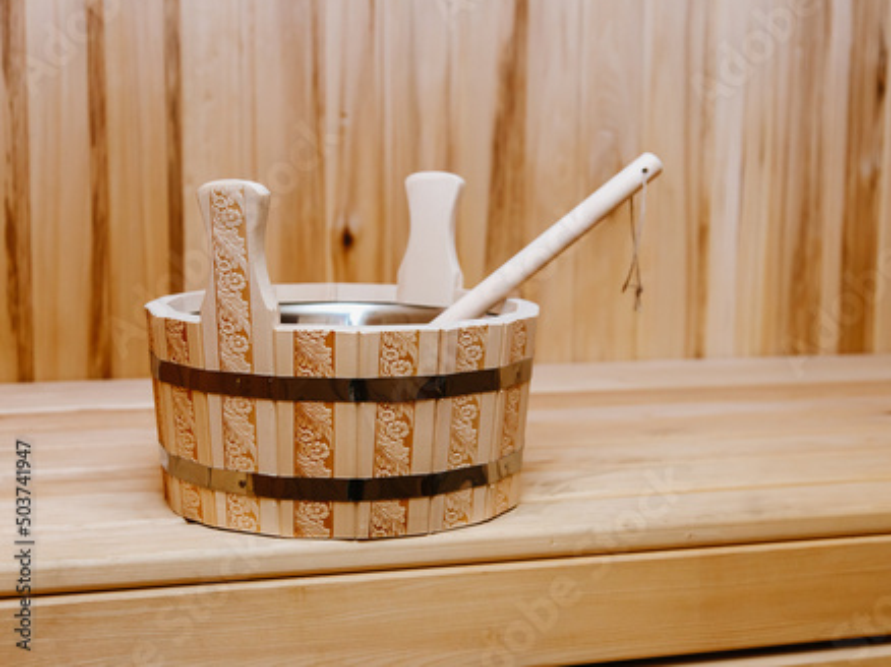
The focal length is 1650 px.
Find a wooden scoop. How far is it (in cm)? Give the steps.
Location: (552, 240)
Edge pixels: (434, 326), (658, 157)
Size in pixels = √((658 − 434)² + (326 − 157)²) = 281 px
Physical size ≈ 22.0 cm
Depth = focal length × physical size / size in pixels = 1650 × 22.0 / 281 = 129.2 cm
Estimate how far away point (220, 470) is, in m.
1.215
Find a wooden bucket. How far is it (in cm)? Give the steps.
Location: (330, 401)
Edge pixels: (151, 344), (521, 462)
Size in pixels = √((521 − 151)² + (462 − 344)²) = 388 px
Physical size ≈ 28.2 cm
Depth = focal length × physical size / size in pixels = 1650 × 28.2 / 388 = 119.9 cm
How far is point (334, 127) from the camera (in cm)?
177.7
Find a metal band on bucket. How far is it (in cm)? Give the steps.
Location: (340, 383)
Edge pixels: (153, 375), (523, 383)
Size in pixels = √((523 − 153)² + (383 − 375)²) = 370 px
Physical size ≈ 26.5 cm
Depth = focal length × physical size / size in pixels = 1650 × 26.5 / 370 = 118.2 cm
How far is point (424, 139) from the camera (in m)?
1.808
